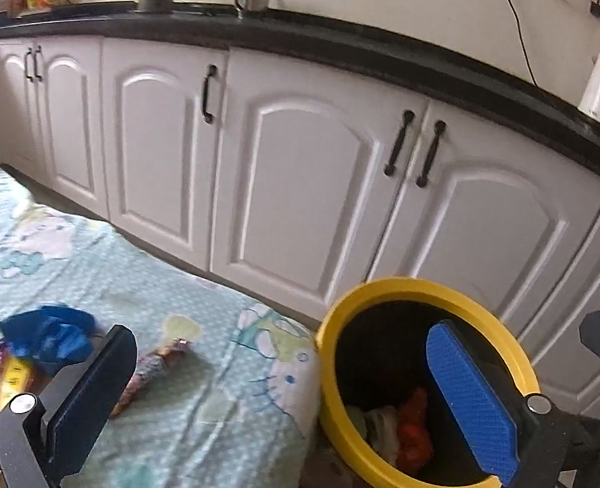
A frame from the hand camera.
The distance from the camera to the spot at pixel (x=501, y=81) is 870 mm.
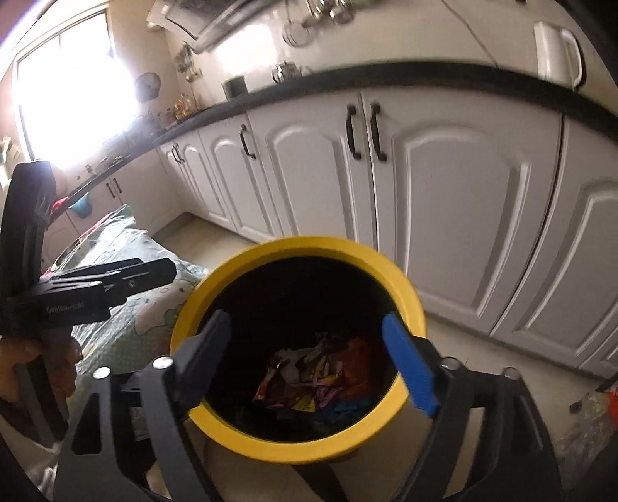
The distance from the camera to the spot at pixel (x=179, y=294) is 256 mm.
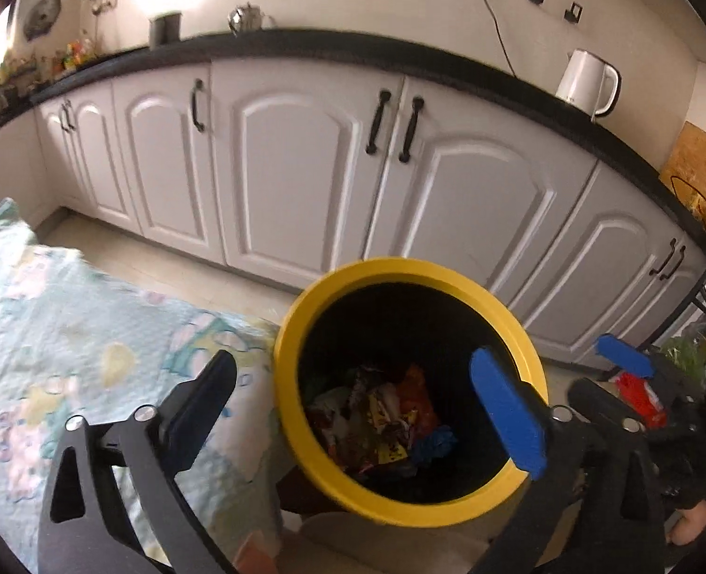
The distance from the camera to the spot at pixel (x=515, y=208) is 484 mm.
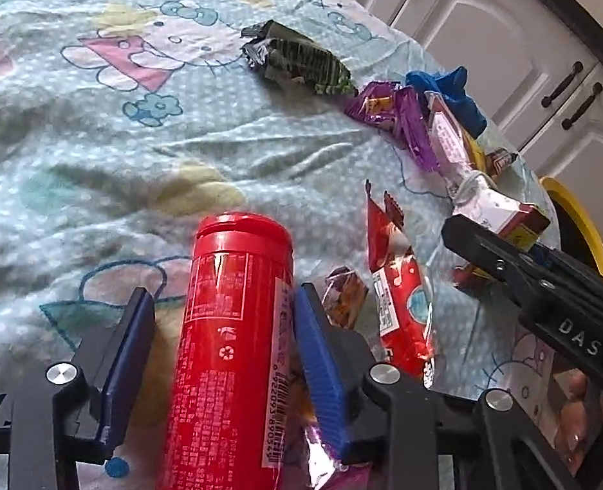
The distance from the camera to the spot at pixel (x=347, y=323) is 150 mm.
